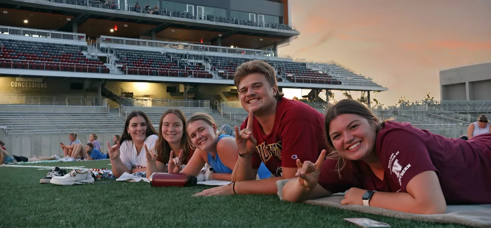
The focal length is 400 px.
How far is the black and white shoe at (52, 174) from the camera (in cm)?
575.4
